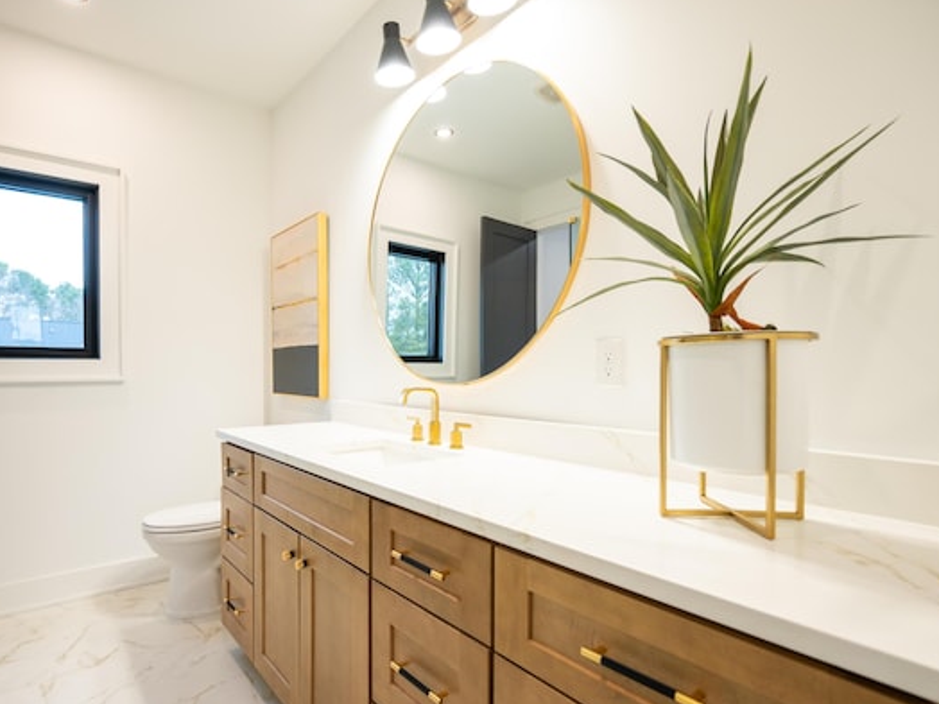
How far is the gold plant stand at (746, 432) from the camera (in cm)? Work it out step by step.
Edges: (768, 329), (768, 540)
Actual size ≈ 31.8 cm
Apparent size = 540 - 329 = 211 px
Focal length ≈ 490 px
Depth = focal length × actual size / apparent size = 490 × 31.8 / 211 = 73.8 cm
